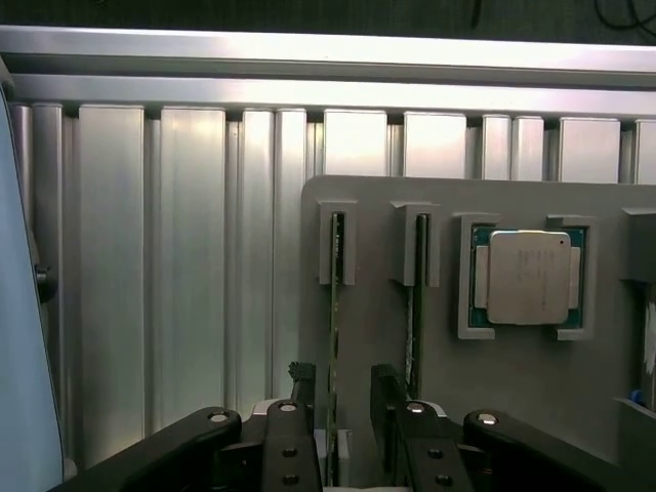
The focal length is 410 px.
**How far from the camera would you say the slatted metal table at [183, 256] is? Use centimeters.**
20.0cm

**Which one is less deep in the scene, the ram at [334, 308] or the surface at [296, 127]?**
the ram at [334, 308]

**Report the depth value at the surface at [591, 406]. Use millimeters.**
200mm

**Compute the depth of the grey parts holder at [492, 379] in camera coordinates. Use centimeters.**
19.8cm

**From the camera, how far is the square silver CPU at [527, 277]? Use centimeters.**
18.2cm

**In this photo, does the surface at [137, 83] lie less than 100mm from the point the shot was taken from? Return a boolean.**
false

